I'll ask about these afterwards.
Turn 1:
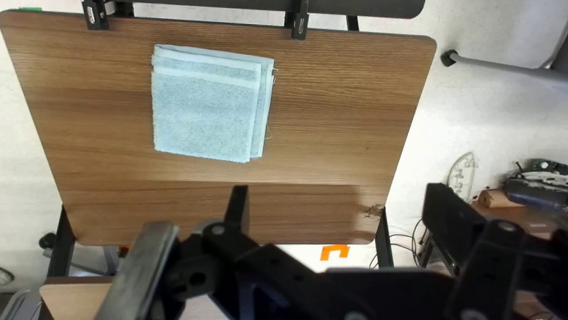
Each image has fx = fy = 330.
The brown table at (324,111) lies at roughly 53 centimeters from the camera.
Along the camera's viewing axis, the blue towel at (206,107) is 49 centimeters out.
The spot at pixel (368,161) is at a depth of 59 centimeters.
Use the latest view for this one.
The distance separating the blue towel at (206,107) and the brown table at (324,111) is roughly 19 centimeters.
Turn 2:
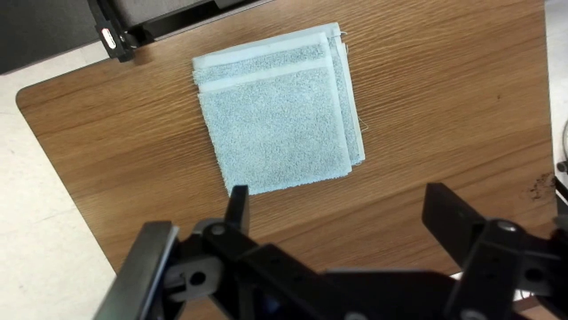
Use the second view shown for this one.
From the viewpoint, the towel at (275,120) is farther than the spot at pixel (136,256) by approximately 28 centimeters.
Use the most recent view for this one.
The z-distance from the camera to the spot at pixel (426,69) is 39 centimeters.
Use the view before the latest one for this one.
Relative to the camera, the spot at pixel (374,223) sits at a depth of 67 centimeters.
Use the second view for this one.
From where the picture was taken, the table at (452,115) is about 41 centimeters away.
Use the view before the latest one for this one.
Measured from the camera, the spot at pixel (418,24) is 115 centimeters away.
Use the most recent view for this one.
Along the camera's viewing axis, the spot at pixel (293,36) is 36 centimeters out.
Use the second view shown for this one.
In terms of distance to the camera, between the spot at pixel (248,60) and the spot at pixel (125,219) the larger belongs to the spot at pixel (125,219).
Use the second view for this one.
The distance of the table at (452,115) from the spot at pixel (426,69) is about 7 centimeters.
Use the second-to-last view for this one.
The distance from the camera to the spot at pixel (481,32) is 119 centimeters.
